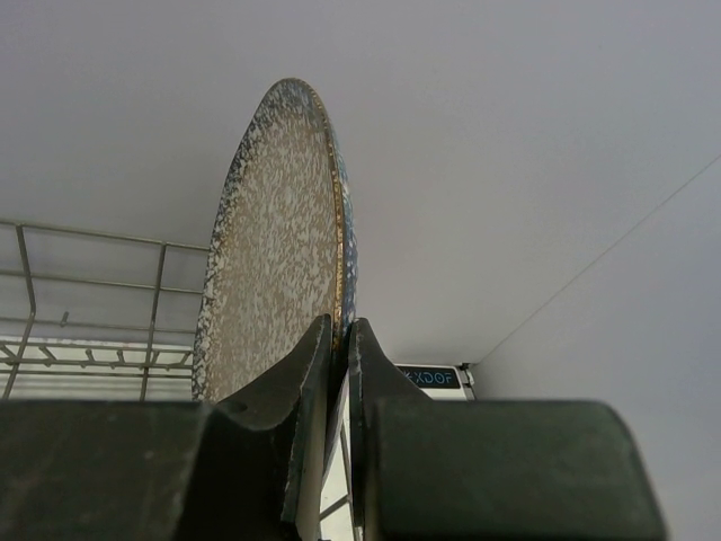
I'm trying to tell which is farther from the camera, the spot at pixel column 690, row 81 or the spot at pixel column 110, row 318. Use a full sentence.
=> Of the pair the spot at pixel column 690, row 81 and the spot at pixel column 110, row 318, the one farther out is the spot at pixel column 110, row 318.
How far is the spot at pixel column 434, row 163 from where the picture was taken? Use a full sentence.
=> The spot at pixel column 434, row 163 sits 377 millimetres from the camera.
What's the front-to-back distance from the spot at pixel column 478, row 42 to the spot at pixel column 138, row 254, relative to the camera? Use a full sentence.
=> From the camera, the spot at pixel column 138, row 254 is more distant than the spot at pixel column 478, row 42 by 98 millimetres.
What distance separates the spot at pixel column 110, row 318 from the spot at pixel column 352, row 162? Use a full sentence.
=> A straight line from the spot at pixel column 110, row 318 to the spot at pixel column 352, row 162 would be 304 millimetres long.
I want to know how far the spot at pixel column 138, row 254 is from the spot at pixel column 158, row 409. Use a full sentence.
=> A string stretched from the spot at pixel column 138, row 254 to the spot at pixel column 158, row 409 would measure 412 millimetres.
